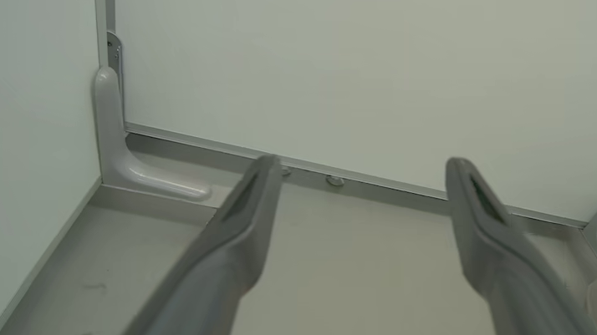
Is pixel (473, 146) farther from the camera than pixel (100, 333)? Answer yes or no.
Yes.
Depth to pixel (192, 98), please.
686 mm.
Looking at this photo, what's the depth of pixel (54, 188)?
501 mm.
In the actual world, pixel (473, 146) is how far from pixel (192, 98)?
494 mm.
Report the point-to-point distance between pixel (478, 255) and pixel (84, 249).
658 mm.
For this image, determine the depth of pixel (478, 255).
78 mm.
what depth is pixel (126, 311) at
573 mm.
